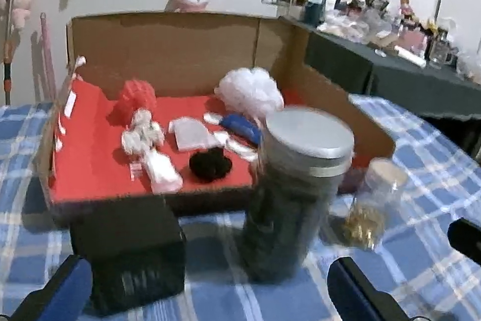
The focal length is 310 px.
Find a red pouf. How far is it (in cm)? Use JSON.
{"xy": [136, 99], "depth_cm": 36.5}
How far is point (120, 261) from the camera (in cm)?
16.8
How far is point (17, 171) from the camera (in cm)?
30.1
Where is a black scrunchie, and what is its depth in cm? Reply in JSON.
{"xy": [209, 164], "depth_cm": 29.9}
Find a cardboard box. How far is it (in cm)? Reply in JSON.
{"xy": [161, 47], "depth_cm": 42.1}
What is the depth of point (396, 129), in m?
0.482
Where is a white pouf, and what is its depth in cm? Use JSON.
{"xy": [250, 91], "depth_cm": 39.7}
